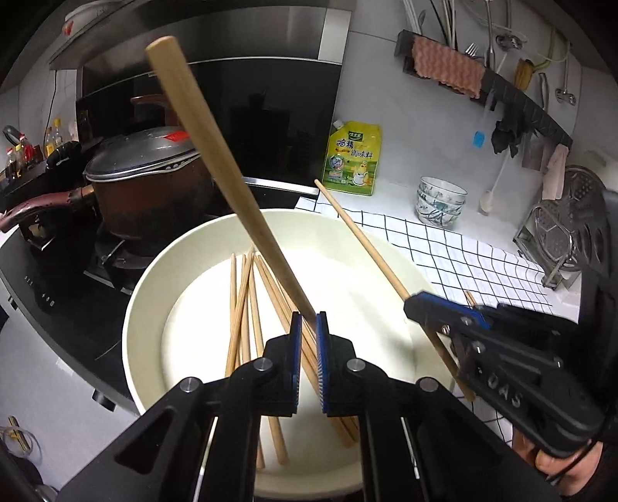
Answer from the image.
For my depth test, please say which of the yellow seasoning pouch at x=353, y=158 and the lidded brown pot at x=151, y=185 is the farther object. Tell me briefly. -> The yellow seasoning pouch, by depth.
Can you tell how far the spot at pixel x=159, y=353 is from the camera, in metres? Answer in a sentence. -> It's roughly 0.177 m from the lens.
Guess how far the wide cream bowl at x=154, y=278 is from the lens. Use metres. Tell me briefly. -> Approximately 0.188 m.
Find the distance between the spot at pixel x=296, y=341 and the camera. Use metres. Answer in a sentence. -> The camera is 0.097 m from the spot at pixel x=296, y=341.
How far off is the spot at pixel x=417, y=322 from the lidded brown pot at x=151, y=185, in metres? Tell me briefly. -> Just about 0.278 m.
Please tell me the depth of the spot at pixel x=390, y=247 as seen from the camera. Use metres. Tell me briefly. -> Around 0.265 m.
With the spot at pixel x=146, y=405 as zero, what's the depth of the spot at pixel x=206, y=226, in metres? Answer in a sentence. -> It's 0.139 m farther away.
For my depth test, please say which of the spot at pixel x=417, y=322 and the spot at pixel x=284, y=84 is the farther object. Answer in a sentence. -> The spot at pixel x=284, y=84 lies farther out.
